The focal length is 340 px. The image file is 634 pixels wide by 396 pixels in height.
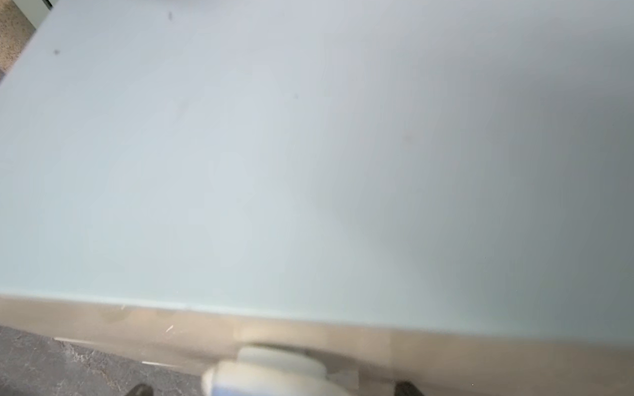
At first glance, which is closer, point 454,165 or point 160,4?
point 454,165

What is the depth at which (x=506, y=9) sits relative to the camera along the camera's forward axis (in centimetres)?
6.9

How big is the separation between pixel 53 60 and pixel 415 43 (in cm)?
9.0

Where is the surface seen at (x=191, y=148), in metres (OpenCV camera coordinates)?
(-0.025, -0.009, 0.063)

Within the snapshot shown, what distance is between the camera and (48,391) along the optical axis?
0.640 feet

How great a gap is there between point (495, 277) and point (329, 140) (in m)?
0.031

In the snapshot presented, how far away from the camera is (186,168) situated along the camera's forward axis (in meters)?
0.060

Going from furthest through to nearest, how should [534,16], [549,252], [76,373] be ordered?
1. [76,373]
2. [534,16]
3. [549,252]

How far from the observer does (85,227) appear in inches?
2.21

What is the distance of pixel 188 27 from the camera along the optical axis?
8.1 cm

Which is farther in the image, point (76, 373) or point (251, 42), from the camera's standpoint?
point (76, 373)

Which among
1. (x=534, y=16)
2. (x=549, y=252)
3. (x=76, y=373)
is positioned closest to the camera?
(x=549, y=252)

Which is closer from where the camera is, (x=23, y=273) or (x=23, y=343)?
(x=23, y=273)

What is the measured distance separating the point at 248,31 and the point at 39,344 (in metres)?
0.259

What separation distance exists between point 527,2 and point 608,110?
0.026 metres

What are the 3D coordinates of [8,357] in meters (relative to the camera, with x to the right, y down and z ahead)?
(-0.218, 0.105, 0.208)

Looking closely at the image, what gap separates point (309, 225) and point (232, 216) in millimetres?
13

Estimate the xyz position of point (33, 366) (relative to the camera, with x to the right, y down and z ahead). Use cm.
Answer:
(-19.4, 10.8, 20.4)

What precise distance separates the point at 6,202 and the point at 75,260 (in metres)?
0.025

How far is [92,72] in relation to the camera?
0.254 ft

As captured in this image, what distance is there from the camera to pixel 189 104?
0.069m

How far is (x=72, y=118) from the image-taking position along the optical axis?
7.1 centimetres

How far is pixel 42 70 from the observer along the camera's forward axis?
0.080 meters
